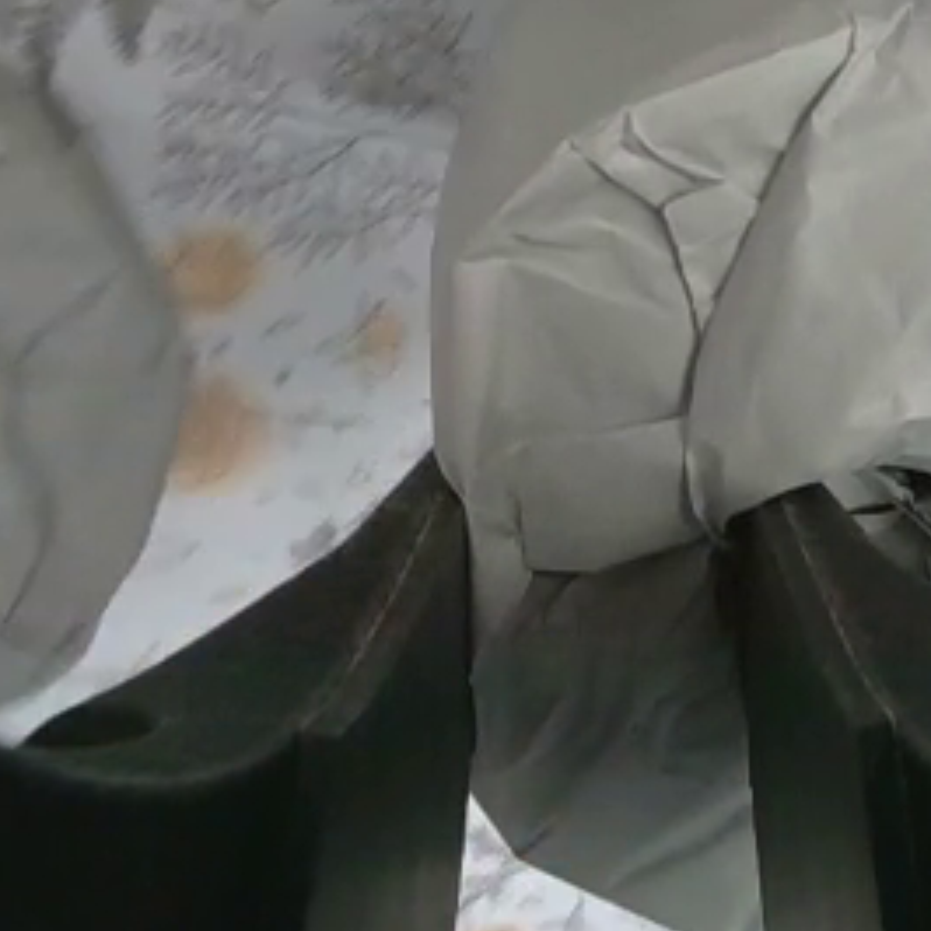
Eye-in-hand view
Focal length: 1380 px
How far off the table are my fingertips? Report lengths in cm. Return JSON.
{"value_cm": 19.1}
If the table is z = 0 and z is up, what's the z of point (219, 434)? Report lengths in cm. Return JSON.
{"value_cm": 0.0}
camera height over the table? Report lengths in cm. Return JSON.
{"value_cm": 31.7}
